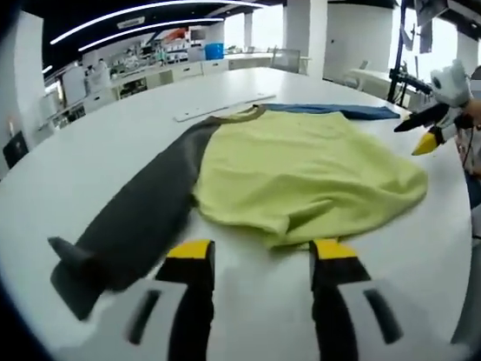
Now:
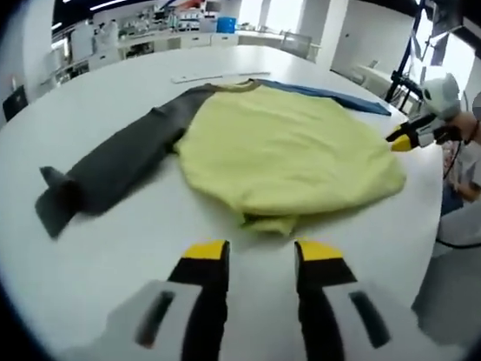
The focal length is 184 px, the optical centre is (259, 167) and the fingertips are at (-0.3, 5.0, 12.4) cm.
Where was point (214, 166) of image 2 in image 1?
[239, 206]
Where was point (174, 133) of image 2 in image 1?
[187, 177]
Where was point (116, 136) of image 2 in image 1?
[125, 190]
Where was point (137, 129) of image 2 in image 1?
[147, 179]
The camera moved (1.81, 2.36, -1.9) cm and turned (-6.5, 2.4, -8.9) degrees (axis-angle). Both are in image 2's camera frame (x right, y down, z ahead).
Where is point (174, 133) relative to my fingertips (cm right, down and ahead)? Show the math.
Match in image 1: (187, 177)
Lens distortion: too large to triangulate
Depth by eye ≈ 22.7 cm
Right of the camera ≈ -11.6 cm
Down from the camera ≈ -4.6 cm
Offset = (right, down, depth) − fingertips = (-11.6, -4.6, 22.7) − (-0.3, 5.0, 12.4) = (-11.3, -9.6, 10.3) cm
Between the fingers? no
